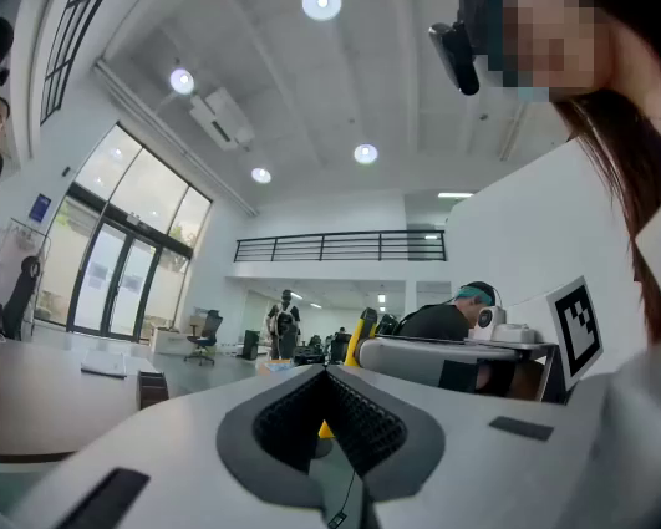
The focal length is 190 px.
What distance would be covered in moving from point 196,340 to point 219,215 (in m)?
3.490

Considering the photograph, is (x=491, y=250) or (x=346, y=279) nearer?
(x=491, y=250)

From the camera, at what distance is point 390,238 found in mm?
4161

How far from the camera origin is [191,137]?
11.052 ft

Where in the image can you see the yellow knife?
(355, 345)

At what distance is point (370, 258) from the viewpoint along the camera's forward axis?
418.4 centimetres

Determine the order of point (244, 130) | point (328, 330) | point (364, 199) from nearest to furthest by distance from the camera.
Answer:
point (244, 130) < point (364, 199) < point (328, 330)

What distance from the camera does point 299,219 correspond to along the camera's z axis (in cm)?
513.3

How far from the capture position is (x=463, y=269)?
2878 mm

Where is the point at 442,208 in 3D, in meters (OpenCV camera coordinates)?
(3.419, -1.731, 5.205)

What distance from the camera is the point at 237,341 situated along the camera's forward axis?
518.1cm

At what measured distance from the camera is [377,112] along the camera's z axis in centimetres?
363.0

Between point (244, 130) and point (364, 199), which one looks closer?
point (244, 130)

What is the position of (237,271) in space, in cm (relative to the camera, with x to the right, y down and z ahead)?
(-264.0, 19.6, 495.1)

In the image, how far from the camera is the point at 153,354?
2.458 meters

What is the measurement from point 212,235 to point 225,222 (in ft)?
2.203

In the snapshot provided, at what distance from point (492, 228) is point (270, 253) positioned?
4.821 metres

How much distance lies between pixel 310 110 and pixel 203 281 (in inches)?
195.17
